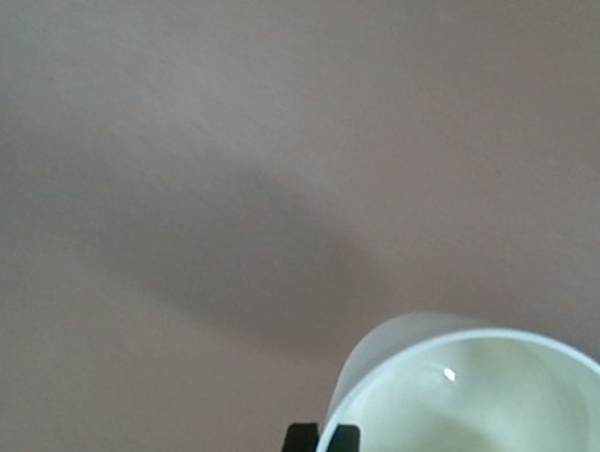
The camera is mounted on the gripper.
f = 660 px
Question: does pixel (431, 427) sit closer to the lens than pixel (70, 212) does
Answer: yes

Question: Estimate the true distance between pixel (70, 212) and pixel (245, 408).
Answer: ~12.3 cm

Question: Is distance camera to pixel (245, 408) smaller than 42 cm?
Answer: yes

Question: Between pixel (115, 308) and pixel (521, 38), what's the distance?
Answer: ~22.3 cm

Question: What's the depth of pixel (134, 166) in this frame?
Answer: ~31.0 cm

